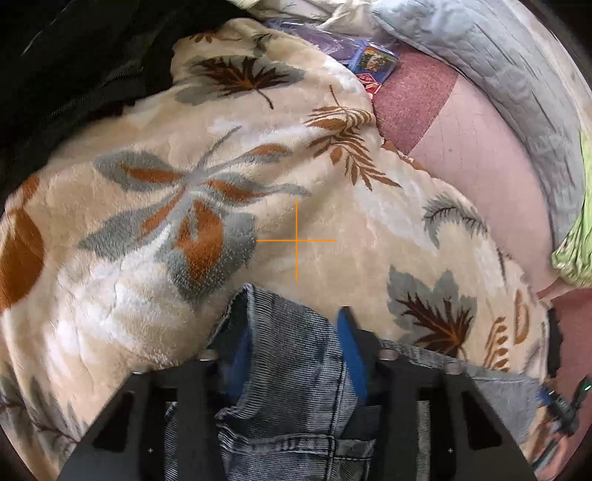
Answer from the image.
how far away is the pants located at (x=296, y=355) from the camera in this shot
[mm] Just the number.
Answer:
109
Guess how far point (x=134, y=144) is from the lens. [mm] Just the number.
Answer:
126
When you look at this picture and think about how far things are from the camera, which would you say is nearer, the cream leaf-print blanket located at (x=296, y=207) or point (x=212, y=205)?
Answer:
point (x=212, y=205)
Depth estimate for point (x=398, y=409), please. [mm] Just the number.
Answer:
48
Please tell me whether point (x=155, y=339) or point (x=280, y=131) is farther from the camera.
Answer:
point (x=280, y=131)
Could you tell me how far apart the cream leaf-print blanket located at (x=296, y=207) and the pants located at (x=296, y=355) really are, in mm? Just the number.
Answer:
91
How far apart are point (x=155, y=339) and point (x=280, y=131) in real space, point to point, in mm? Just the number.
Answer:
178
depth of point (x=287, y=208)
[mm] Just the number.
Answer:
141
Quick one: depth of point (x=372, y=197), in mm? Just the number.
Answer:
205
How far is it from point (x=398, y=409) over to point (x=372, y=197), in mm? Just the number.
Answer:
191
